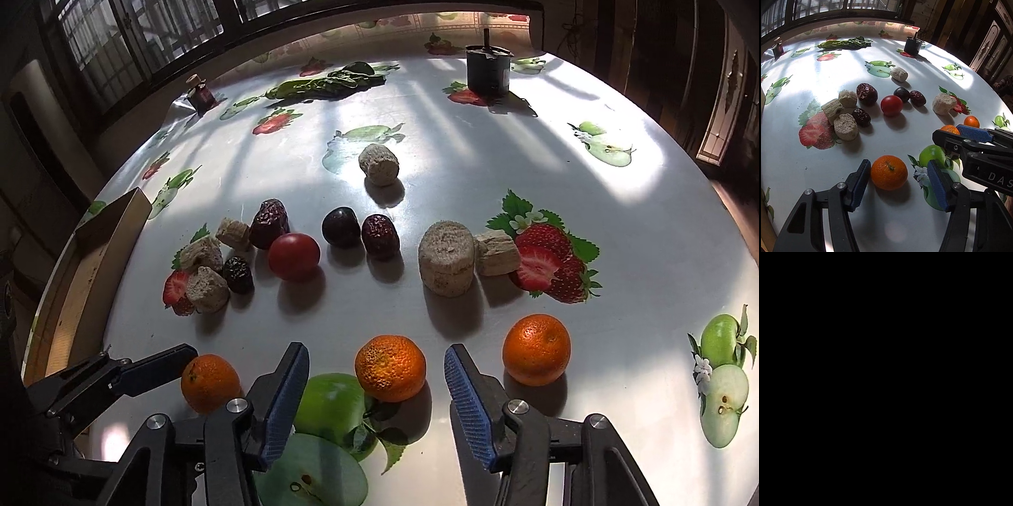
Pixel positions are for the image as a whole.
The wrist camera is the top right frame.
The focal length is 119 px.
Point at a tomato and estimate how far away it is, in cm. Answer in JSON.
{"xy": [891, 105], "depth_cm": 15.4}
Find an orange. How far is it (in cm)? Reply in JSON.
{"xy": [889, 172], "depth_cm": 9.7}
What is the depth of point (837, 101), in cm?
12.8
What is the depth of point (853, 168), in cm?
11.7
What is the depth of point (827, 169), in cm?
10.8
